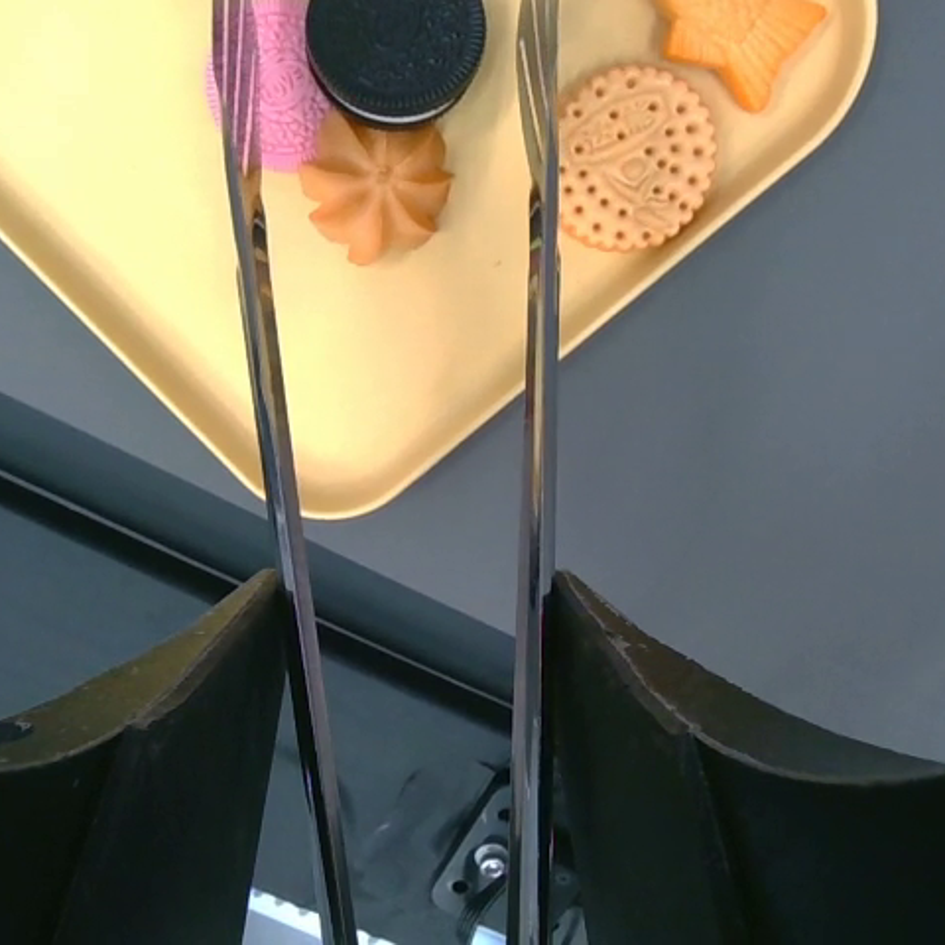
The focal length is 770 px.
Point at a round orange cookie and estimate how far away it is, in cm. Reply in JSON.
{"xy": [634, 126], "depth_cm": 20.5}
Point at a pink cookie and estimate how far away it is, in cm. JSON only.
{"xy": [292, 103], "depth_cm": 21.4}
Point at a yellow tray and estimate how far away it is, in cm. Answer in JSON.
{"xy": [56, 109], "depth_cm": 22.4}
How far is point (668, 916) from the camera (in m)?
0.075
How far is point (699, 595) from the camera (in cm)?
26.6
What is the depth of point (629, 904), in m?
0.087
